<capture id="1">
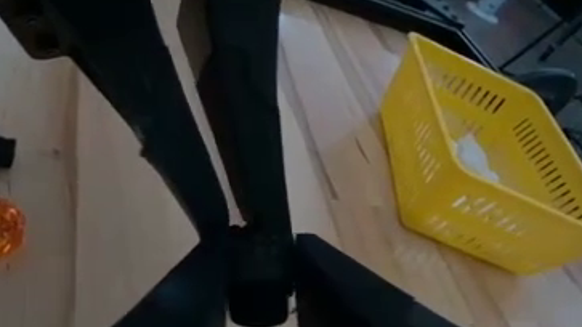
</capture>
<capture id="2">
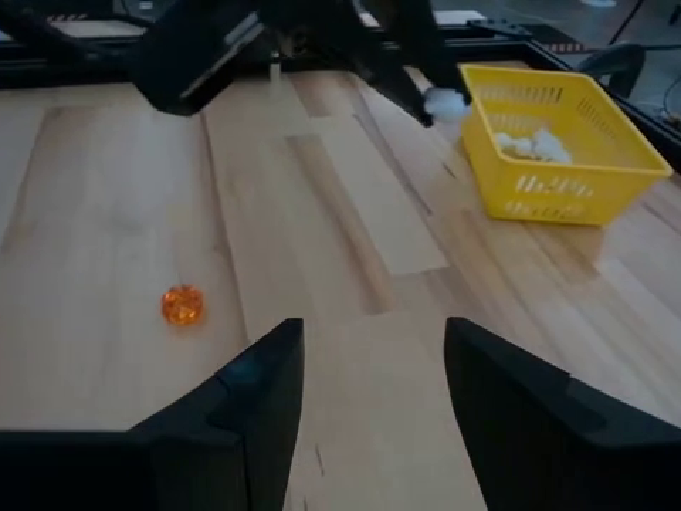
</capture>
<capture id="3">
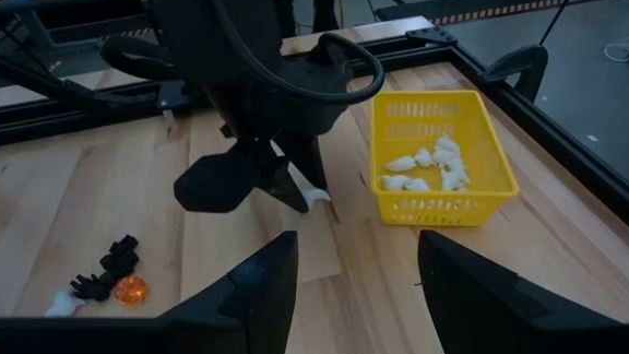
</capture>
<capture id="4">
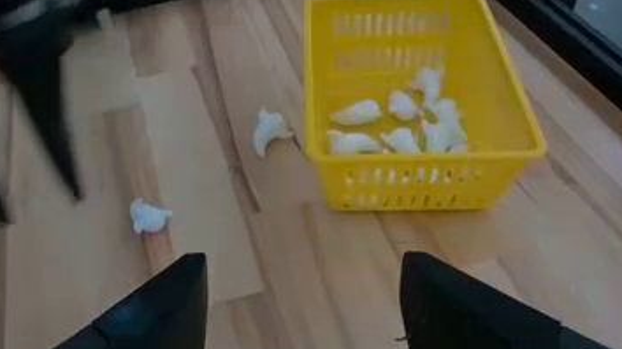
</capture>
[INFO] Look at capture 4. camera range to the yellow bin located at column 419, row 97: 38.7 cm
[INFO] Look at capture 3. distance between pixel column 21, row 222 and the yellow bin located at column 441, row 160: 43.9 cm
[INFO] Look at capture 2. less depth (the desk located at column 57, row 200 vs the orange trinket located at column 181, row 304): the orange trinket
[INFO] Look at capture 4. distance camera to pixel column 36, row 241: 31.3 cm
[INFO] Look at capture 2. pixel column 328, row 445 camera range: 20.7 cm
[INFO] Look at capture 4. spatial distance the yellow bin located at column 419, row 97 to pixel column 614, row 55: 12.7 cm
